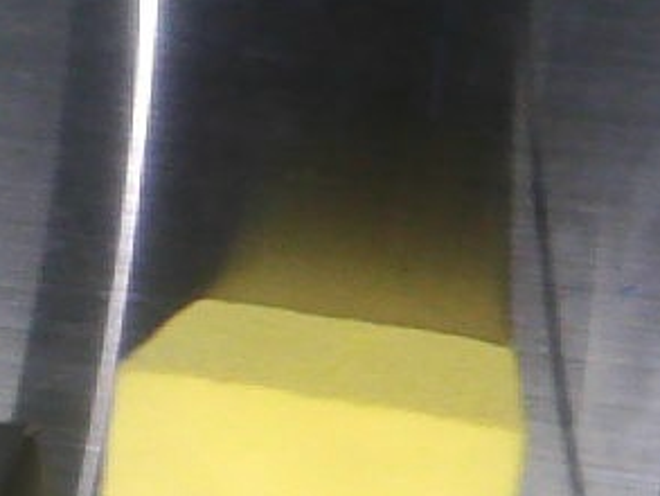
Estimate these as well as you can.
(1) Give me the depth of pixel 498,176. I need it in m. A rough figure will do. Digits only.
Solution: 0.20
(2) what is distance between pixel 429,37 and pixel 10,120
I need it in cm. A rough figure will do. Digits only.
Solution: 8
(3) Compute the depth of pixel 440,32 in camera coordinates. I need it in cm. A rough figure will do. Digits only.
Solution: 20
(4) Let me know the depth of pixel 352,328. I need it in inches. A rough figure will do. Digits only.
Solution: 8
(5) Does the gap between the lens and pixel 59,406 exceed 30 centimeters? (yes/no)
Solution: No
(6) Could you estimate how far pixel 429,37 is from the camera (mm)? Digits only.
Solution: 197
